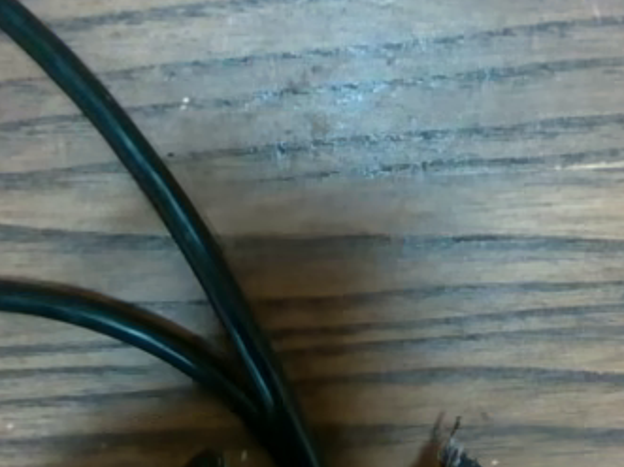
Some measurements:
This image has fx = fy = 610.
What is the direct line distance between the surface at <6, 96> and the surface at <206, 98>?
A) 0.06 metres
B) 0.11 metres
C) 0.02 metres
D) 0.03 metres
D)
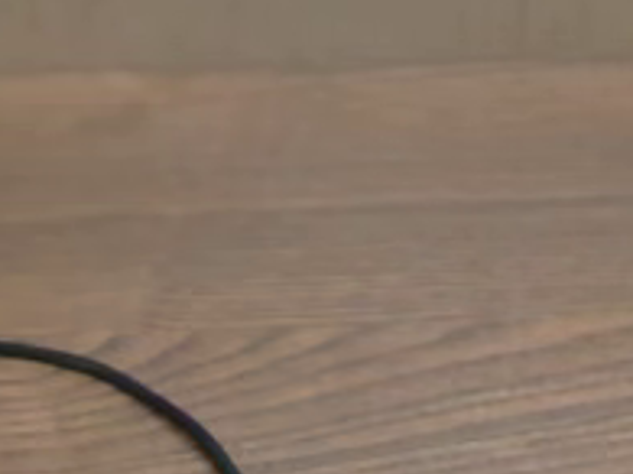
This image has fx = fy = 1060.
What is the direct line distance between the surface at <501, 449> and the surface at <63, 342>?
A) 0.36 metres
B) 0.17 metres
B)
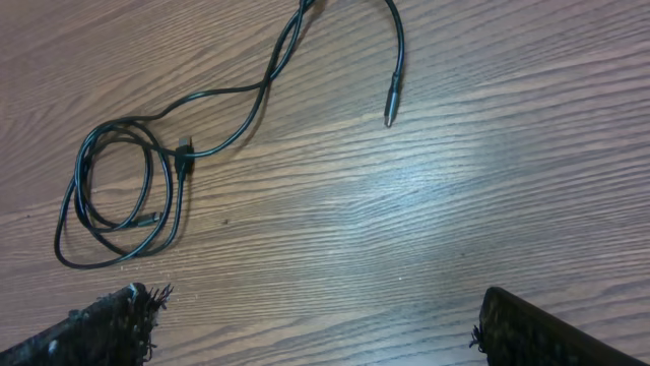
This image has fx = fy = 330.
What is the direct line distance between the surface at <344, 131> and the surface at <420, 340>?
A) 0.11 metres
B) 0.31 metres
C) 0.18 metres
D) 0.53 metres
C)
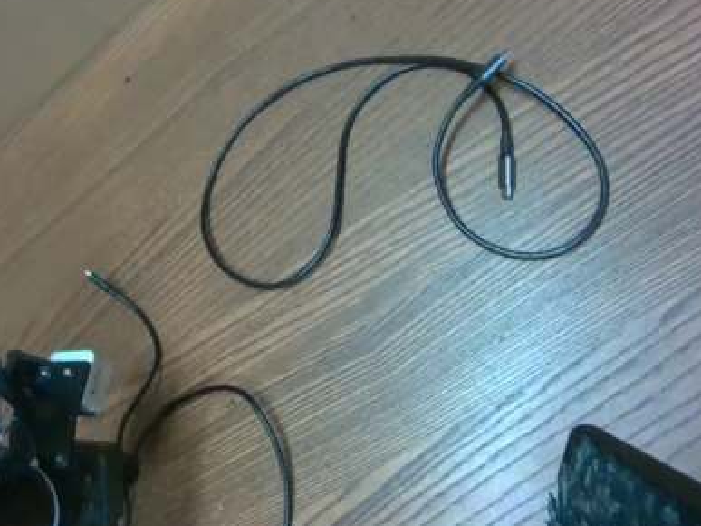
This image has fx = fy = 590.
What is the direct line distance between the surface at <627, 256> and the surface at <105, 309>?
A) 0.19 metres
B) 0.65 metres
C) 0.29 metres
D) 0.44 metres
D)
